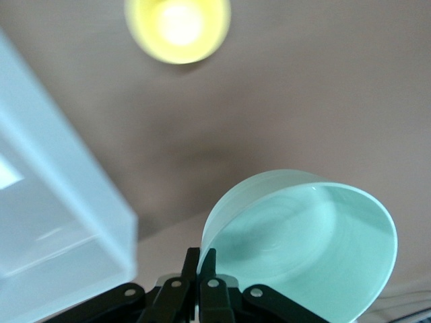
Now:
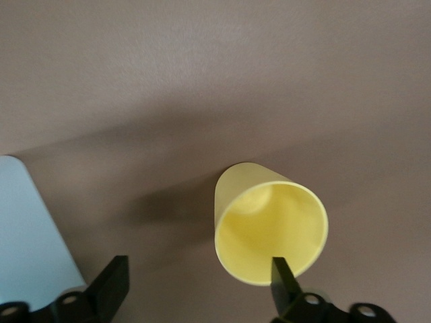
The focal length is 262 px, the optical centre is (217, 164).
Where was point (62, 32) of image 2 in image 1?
out of view
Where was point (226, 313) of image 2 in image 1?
[188, 144]
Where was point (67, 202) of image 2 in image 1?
[26, 44]
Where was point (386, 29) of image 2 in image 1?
out of view
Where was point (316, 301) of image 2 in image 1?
on the gripper
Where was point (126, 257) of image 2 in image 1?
on the gripper
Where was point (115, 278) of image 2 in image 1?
on the gripper
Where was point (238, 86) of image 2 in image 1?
out of view
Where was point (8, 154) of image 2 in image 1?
out of view
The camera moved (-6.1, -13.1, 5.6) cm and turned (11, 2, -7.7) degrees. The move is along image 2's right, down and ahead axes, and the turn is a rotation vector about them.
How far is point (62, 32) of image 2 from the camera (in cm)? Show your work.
Same point in image 1: out of view, so can't triangulate
Estimated depth ≈ 19.3 cm
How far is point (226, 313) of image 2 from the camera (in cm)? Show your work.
Same point in image 1: (188, 144)
Lens distortion: small
Without the rotation = (188, 144) rotated by (-11, -2, 7.7) degrees = (178, 190)
Disparity in y = 190 - 313 = -123 px
Pixels from centre = 190 - 164 = 26 px
Depth = (focal length · move down - pixels from centre · move ahead) / disparity = (262 · (-13.1) - 26 · 5.6) / (-123) = (-3432.2 - 145.6) / (-123) = -3577.8 / (-123) = 29.1 cm
